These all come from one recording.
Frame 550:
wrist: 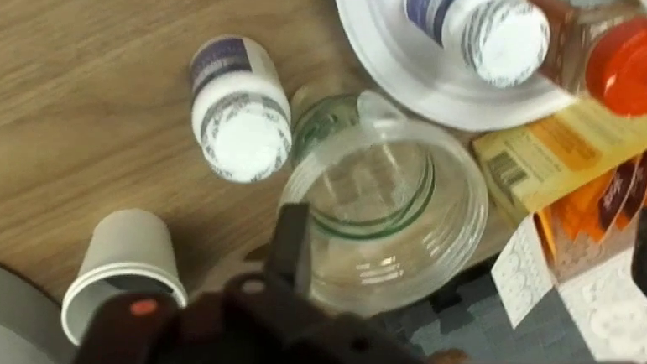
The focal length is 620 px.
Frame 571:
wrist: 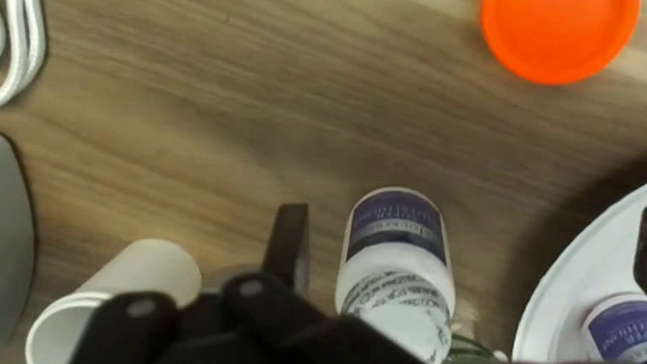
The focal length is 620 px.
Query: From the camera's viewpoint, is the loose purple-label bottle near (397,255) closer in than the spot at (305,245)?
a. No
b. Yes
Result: a
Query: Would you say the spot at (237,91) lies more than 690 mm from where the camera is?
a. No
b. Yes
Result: a
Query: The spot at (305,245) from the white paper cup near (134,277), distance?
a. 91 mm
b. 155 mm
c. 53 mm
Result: b
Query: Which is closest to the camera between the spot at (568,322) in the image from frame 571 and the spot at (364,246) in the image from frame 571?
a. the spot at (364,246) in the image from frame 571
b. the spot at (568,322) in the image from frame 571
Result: a
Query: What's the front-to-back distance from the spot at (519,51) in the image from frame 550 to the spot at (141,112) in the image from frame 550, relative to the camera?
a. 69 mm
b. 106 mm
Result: a
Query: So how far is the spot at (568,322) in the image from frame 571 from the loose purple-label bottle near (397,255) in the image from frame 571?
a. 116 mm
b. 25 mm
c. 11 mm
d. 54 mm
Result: a
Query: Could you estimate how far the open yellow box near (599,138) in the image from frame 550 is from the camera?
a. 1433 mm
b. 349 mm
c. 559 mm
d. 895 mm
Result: b
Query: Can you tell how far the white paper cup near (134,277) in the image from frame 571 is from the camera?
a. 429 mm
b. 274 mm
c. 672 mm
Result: b
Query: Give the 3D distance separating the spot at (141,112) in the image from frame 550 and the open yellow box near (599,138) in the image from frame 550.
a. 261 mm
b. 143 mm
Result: a
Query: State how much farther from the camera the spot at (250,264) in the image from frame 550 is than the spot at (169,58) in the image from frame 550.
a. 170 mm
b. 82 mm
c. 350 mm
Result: b
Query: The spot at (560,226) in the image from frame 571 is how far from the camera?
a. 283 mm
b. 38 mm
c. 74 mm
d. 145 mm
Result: a
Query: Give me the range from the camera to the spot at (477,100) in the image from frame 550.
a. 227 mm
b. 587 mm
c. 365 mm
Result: c
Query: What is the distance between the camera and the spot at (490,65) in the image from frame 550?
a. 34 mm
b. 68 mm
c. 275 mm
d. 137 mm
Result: c
